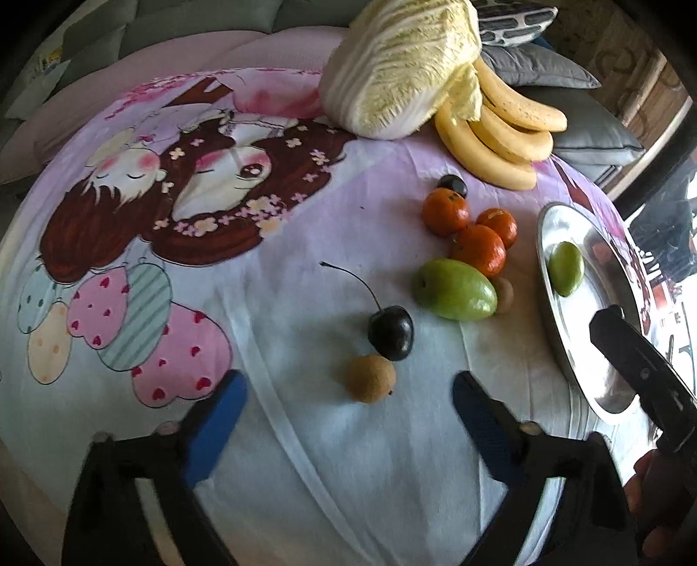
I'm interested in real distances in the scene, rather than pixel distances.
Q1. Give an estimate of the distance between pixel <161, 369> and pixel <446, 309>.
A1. 17.2 cm.

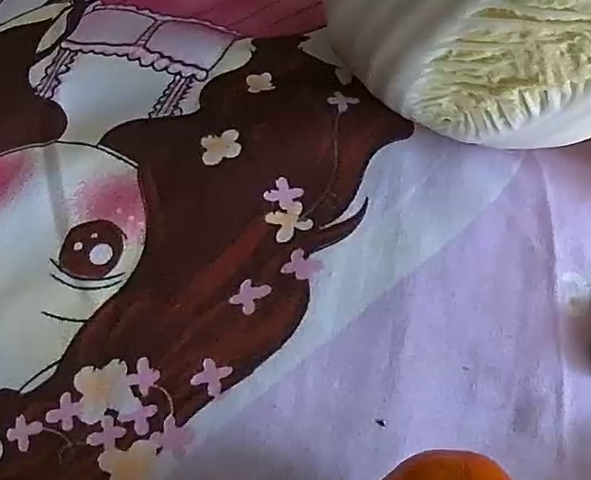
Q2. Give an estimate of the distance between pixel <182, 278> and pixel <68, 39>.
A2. 10.5 cm.

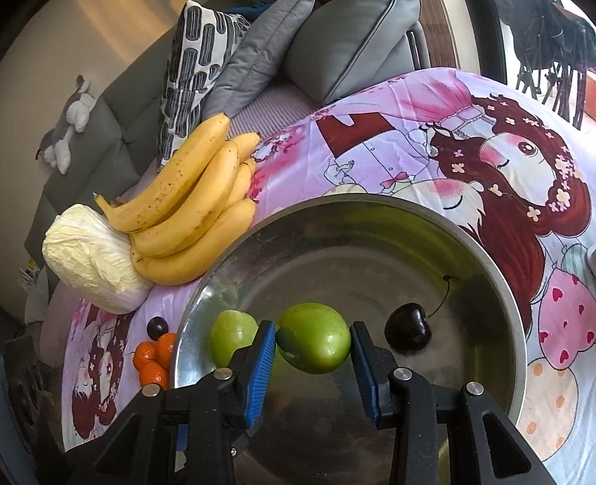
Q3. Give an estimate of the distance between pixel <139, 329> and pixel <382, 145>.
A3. 36.9 cm.

